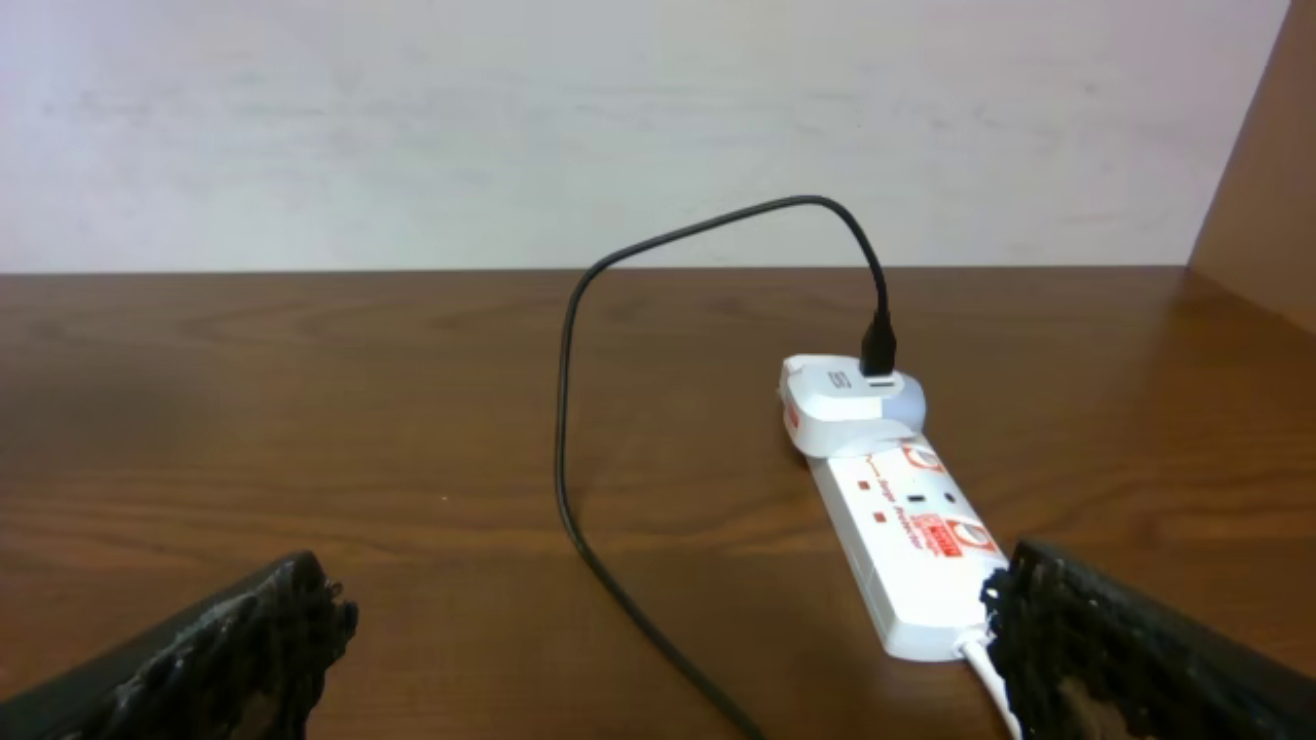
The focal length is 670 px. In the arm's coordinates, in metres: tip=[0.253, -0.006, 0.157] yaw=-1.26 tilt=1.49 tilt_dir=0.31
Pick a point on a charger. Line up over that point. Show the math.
Charger: pixel (560, 412)
Going straight down, the gripper lands: below the picture
Error right in the picture ≈ -0.058 m
Error up in the picture ≈ 0.276 m
Picture right, in the arm's axes = (cos(yaw), sin(yaw)) = (cos(-1.26), sin(-1.26)) = (0.306, -0.952)
Picture up, in the arm's axes = (-sin(yaw), cos(yaw)) = (0.952, 0.306)
Move = error right · picture right + error up · picture up = -0.058 · (0.306, -0.952) + 0.276 · (0.952, 0.306) = (0.245, 0.140) m
New position = tip + move = (0.253, -0.006) + (0.245, 0.140) = (0.498, 0.134) m
Distance to move = √(0.245² + 0.140²) = 0.282 m
Lined up to begin with (within 0.02 m)? 0.282 ≥ 0.02, so no
